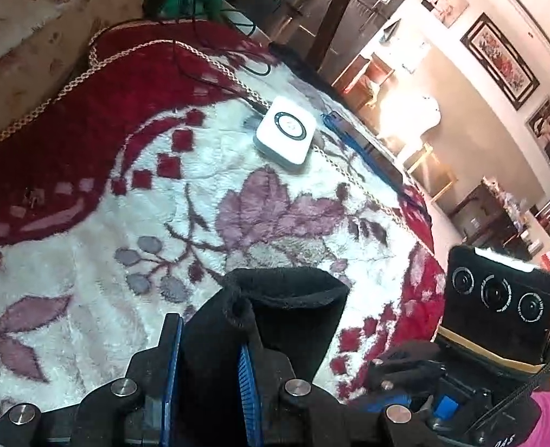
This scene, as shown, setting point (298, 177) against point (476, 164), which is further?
point (476, 164)

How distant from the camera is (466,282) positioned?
19.1 centimetres

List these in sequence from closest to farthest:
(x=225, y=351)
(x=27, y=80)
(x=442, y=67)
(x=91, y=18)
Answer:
(x=225, y=351), (x=27, y=80), (x=91, y=18), (x=442, y=67)

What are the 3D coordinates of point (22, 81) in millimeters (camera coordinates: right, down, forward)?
(-248, -156, 250)

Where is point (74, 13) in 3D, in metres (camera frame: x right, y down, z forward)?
(-0.215, -0.254, 0.281)

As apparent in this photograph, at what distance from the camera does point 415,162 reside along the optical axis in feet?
14.870

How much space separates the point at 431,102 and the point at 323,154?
4.537 m

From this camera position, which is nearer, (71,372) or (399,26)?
(71,372)

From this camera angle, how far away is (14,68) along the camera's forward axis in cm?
23.3

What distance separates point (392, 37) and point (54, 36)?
4875 millimetres

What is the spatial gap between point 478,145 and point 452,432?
5.101 metres

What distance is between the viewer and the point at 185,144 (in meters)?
0.339

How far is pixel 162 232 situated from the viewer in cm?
32.0

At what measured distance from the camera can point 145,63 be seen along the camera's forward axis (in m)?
0.339

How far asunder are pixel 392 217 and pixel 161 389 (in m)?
0.362

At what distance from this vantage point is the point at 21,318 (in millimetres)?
169

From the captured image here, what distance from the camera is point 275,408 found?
71 millimetres

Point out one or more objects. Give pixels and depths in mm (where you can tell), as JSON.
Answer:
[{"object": "flowered blanket", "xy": [21, 271], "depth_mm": 194}, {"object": "black pants", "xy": [287, 315]}]
